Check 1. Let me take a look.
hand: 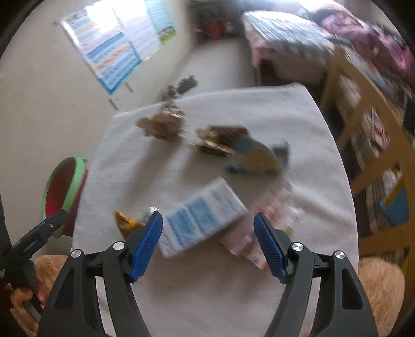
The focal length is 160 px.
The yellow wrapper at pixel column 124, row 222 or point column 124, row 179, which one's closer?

yellow wrapper at pixel column 124, row 222

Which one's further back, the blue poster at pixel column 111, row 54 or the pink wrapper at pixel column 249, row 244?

blue poster

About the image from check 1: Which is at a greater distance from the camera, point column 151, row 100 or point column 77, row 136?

point column 151, row 100

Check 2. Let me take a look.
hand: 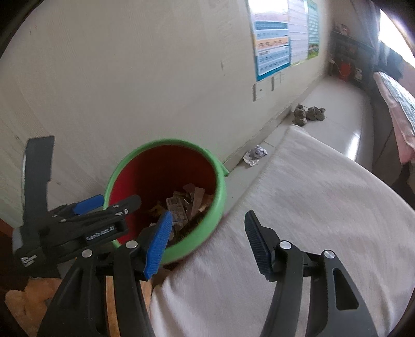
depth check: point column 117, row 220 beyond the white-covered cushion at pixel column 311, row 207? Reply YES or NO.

NO

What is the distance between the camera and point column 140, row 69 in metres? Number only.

0.288

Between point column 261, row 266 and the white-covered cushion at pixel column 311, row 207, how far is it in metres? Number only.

0.194

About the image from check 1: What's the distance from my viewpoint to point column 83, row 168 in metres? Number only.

0.300

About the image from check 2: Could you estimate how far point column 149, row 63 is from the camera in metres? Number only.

0.292

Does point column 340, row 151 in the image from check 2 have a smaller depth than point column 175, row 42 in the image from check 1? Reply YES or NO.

YES

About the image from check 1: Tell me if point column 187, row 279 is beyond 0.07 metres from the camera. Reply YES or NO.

YES

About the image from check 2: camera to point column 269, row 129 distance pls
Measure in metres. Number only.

0.900

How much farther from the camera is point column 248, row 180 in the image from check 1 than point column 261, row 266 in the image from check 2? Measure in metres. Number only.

0.148

